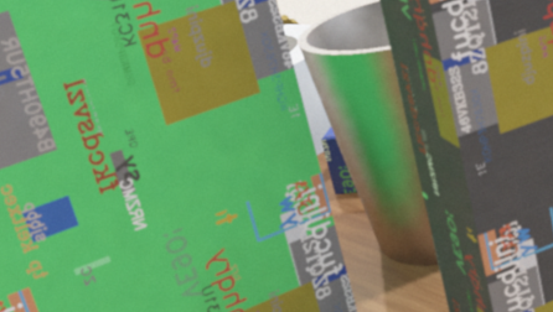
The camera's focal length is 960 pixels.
depth of the box seen at 109,117
260 millimeters
Out of the spot at 242,185 and the spot at 473,48, which is closer in?
the spot at 473,48
Report the point-to-point distance between the box seen at 109,117 and the spot at 546,218.
119 millimeters
